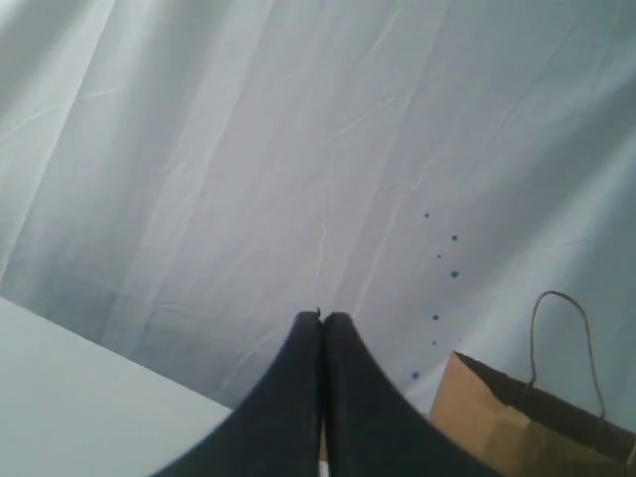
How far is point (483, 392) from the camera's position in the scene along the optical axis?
32.5cm

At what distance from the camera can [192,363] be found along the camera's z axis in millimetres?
817

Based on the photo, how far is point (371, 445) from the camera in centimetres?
6.5

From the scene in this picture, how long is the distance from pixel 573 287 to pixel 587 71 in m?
0.343

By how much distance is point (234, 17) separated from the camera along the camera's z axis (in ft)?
2.589

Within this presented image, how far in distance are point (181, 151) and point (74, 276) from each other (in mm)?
276

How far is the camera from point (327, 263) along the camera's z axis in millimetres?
803

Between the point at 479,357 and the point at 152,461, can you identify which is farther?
the point at 479,357

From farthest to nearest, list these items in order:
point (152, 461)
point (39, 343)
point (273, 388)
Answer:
1. point (39, 343)
2. point (152, 461)
3. point (273, 388)

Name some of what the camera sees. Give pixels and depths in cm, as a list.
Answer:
- white curtain (199, 148): 80.2 cm

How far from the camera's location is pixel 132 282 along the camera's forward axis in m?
0.818

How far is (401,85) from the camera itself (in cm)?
78.7

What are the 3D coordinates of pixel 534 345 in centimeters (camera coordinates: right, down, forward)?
(34.9, 20.7, 79.2)

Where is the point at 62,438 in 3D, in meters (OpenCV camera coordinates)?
(-0.255, 0.222, 0.495)

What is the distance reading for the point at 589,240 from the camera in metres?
0.783

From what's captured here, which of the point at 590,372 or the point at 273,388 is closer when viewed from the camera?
the point at 273,388

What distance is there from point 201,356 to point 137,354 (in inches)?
4.22

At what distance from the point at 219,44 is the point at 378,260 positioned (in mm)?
435
